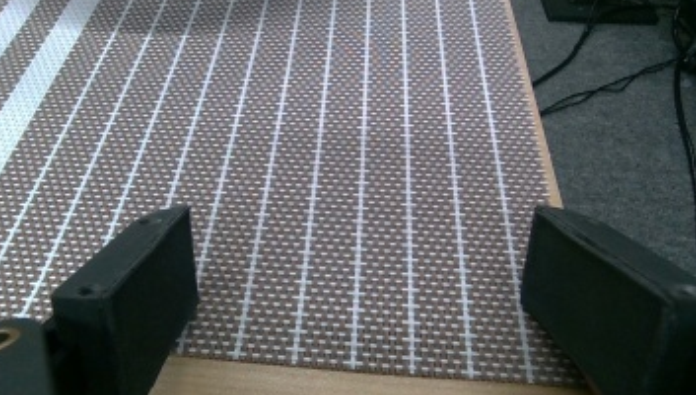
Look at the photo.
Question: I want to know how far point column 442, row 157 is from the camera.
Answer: about 4.9in

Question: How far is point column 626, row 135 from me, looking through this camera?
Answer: about 40.5in

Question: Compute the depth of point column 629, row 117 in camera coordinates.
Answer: about 41.7in

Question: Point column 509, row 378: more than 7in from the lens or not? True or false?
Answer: false

